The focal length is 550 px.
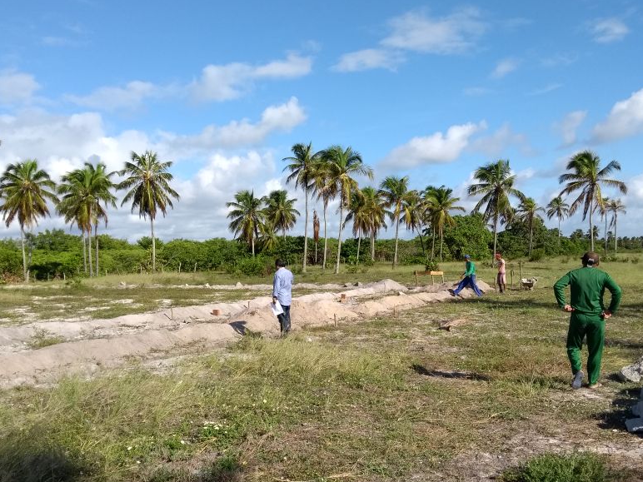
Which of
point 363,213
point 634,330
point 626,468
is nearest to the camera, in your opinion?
point 626,468

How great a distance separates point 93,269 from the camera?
4395cm

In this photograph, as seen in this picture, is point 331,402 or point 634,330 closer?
point 331,402

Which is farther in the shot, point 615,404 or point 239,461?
point 615,404

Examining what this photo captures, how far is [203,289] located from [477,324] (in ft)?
51.7

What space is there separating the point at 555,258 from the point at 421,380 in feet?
152

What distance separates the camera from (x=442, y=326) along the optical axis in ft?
37.9

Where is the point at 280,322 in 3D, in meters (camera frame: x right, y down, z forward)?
(-0.80, 1.60, 10.76)

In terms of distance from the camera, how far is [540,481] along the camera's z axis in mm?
3637

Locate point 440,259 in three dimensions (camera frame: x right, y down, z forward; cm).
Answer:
(1083, 170, 4998)

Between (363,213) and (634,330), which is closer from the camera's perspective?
(634,330)

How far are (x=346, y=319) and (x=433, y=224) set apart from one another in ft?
115

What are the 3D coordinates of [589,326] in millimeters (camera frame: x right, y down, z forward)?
(2909, 933, 5871)

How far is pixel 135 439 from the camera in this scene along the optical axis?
459 centimetres

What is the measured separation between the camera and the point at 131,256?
4624 centimetres

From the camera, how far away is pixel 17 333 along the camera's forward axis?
10953mm

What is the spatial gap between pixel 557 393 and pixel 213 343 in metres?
6.19

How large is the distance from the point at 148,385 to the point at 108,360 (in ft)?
9.19

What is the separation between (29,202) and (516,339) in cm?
3483

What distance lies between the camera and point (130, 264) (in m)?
45.8

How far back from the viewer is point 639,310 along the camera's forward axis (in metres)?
13.7

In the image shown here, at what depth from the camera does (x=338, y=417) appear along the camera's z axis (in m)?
5.29

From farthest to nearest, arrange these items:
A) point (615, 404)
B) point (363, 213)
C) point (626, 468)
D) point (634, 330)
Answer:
1. point (363, 213)
2. point (634, 330)
3. point (615, 404)
4. point (626, 468)
